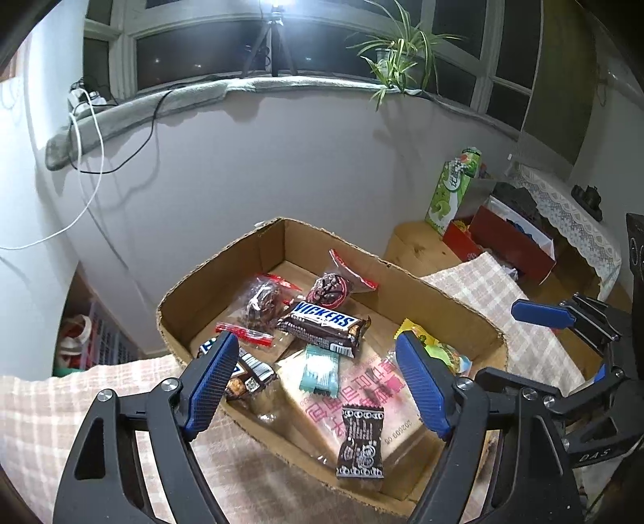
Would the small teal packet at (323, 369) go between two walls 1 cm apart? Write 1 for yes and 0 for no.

0

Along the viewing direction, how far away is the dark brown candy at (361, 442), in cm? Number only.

11.4

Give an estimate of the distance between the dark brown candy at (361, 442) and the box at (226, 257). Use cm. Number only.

18.0

